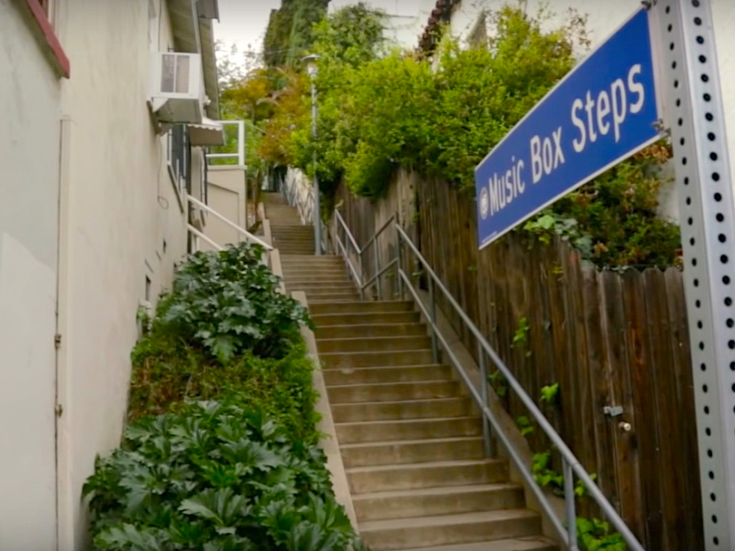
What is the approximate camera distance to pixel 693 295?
1.58 metres

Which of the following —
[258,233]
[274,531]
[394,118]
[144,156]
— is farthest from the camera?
[258,233]

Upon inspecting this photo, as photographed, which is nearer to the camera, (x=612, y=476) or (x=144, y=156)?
(x=612, y=476)

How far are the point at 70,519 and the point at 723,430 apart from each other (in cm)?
286

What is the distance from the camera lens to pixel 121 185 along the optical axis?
5248mm

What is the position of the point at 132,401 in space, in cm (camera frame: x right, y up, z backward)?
(-160, -86, -547)

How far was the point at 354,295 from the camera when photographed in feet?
41.7

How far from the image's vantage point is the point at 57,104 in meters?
3.56

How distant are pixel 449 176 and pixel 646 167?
2260 millimetres

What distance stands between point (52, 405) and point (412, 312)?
593 centimetres

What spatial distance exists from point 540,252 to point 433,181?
325cm

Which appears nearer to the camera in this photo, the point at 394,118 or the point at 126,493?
the point at 126,493

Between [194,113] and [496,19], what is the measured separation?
3838 mm

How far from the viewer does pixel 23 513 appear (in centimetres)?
286

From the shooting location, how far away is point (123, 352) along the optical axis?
530 cm

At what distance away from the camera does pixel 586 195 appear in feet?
18.9

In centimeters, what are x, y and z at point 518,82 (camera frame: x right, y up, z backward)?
(144, 184, -729)

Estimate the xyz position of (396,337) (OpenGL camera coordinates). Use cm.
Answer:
(31, -65, -815)

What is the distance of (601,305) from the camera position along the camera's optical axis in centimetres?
465

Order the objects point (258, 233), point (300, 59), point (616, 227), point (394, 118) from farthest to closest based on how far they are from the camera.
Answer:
1. point (300, 59)
2. point (258, 233)
3. point (394, 118)
4. point (616, 227)

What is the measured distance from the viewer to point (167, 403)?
5579 millimetres

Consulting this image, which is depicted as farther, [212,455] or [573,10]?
[573,10]

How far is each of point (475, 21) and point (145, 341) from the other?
6.74 meters
